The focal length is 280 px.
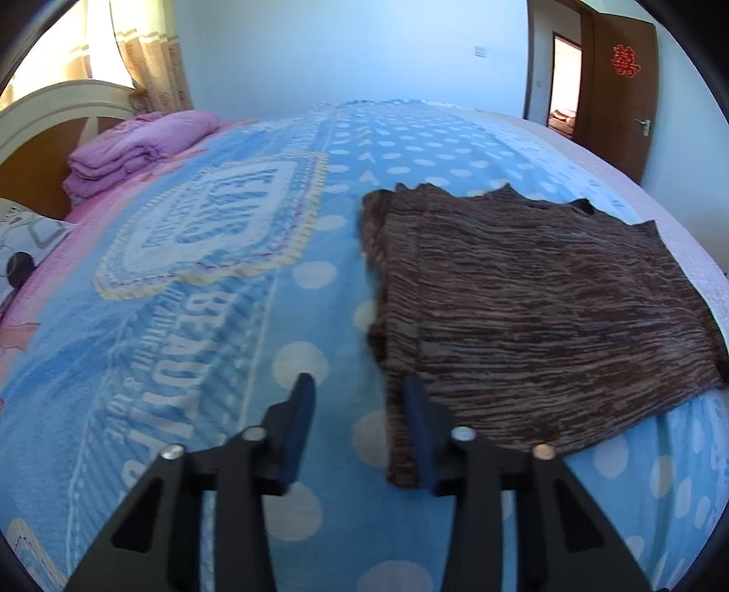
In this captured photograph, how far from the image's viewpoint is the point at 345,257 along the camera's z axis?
203 mm

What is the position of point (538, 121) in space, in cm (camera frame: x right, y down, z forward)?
(267.0, -276.6, 271.3)

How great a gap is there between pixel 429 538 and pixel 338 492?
4.4cm

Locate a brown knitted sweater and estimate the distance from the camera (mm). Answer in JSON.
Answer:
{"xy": [538, 296], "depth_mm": 163}

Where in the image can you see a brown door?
(615,91)

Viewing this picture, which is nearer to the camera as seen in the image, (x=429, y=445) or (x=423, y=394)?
(x=429, y=445)

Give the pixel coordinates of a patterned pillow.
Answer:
[23, 246]

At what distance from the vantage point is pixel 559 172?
0.35 meters

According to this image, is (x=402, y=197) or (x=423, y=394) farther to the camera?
(x=402, y=197)

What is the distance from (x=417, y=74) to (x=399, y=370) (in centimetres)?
218.3

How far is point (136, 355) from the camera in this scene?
146 mm

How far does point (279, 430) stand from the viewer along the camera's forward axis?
0.261 feet

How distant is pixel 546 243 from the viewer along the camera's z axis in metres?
0.20

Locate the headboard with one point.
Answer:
(41, 123)

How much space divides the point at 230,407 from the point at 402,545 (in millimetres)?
104

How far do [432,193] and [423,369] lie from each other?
181 mm

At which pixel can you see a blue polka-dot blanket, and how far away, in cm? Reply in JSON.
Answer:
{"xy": [205, 296], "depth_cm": 18.1}

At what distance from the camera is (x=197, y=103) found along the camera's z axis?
4.635 feet

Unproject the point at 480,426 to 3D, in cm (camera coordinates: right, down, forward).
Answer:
(5.8, 5.4, 11.3)

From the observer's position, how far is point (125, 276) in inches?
8.31

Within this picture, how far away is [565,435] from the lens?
0.10 metres

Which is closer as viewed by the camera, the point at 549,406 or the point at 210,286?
the point at 549,406
